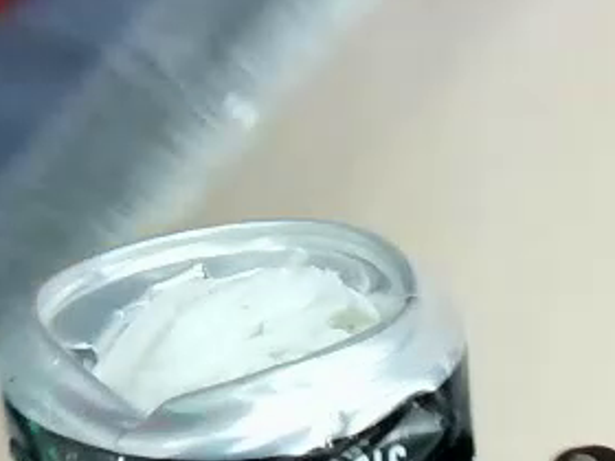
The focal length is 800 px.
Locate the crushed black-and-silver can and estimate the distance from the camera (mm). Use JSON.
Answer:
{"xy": [238, 433], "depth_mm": 91}

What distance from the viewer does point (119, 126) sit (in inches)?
10.76

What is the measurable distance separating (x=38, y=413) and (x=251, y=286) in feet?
0.12

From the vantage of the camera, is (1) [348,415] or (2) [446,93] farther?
(2) [446,93]

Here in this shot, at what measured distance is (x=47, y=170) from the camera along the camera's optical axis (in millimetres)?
277

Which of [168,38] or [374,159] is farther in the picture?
[374,159]

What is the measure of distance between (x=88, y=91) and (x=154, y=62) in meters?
0.03

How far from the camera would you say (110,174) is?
27.8 centimetres

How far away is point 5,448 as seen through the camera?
33.2 centimetres

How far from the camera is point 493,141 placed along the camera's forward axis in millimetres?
313

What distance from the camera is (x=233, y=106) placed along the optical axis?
0.671 feet

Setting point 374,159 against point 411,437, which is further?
point 374,159

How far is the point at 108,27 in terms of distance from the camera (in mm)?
263

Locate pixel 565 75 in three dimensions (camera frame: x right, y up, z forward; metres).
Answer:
(0.104, 0.062, 0.308)

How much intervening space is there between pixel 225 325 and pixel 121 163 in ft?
0.58

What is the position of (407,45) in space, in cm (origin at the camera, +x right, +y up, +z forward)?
(3.8, 6.9, 29.3)

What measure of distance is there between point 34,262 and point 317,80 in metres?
0.12

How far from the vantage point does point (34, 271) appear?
283mm
